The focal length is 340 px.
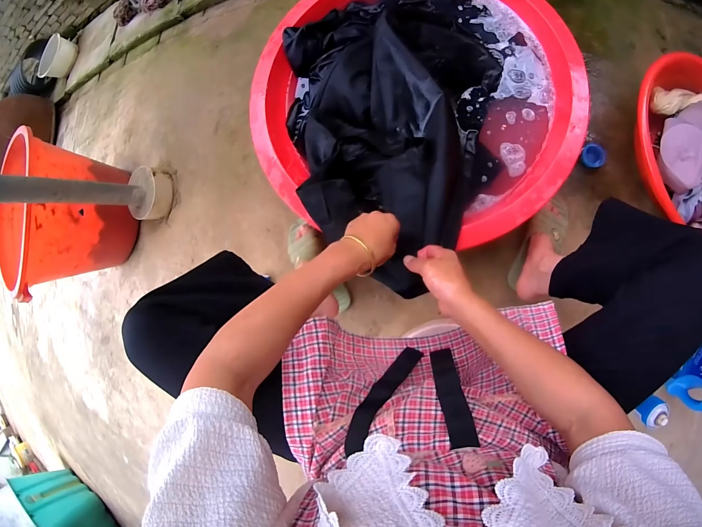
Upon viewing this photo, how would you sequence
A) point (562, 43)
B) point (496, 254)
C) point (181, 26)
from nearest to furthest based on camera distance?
point (562, 43) < point (496, 254) < point (181, 26)

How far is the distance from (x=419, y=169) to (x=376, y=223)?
7.40 inches

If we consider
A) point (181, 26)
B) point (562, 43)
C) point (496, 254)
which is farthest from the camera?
point (181, 26)

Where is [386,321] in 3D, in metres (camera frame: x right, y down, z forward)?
(0.084, 0.140, 0.814)

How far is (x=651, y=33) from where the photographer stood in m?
0.542

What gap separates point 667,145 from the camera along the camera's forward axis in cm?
48.5

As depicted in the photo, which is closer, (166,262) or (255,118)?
(255,118)

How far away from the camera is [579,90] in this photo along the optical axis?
1.584 feet

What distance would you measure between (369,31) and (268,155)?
0.343 meters

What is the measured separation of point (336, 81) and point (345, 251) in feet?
1.382

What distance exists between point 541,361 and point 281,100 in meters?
0.712

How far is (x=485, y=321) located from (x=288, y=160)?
519 mm

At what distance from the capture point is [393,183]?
562 mm

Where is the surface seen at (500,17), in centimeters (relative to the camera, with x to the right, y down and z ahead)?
(31.6, -57.0, 56.9)

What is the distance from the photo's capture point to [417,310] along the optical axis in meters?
0.788

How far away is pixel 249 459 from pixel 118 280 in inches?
46.07

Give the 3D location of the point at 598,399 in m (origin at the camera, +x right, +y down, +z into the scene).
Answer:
(0.237, 0.144, 0.252)

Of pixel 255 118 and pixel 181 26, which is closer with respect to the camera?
pixel 255 118

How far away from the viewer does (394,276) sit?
51.4 centimetres

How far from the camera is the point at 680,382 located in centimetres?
55.6

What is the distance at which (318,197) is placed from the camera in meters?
0.514

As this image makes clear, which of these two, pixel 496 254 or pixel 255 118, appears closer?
pixel 255 118

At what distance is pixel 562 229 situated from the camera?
2.118 ft
